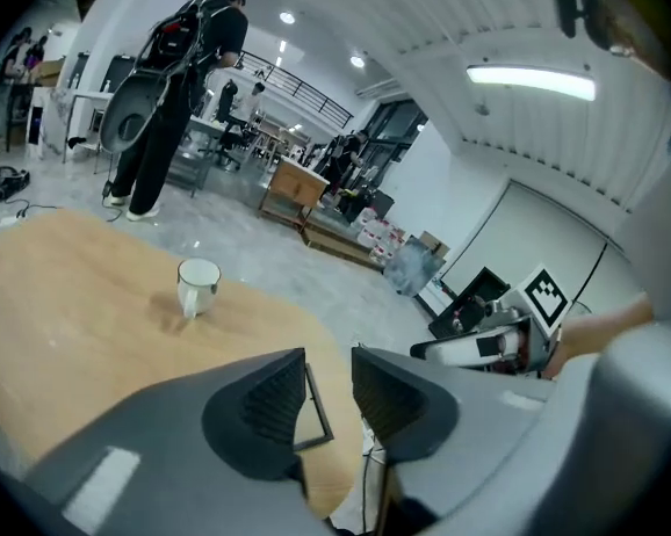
From the look of it, the spot at pixel [290, 331] is four hundred eighteen millimetres from the camera.
In the real scene, the spot at pixel [207, 287] and the spot at pixel [221, 267] are separated by nine hundred seventy-four millimetres, point to point.
Of the spot at pixel [207, 287] and the spot at pixel [493, 275], the one in front from the camera's view is the spot at pixel [207, 287].
The direct distance between the spot at pixel [406, 323] and the spot at pixel [323, 302] works out to one thousand one hundred fifty-nine millimetres.
As for the spot at pixel [406, 323] and the spot at pixel [323, 302], the farther away is the spot at pixel [406, 323].
Between the spot at pixel [221, 267] and the spot at pixel [186, 354], the one that comes first in depth is the spot at pixel [186, 354].
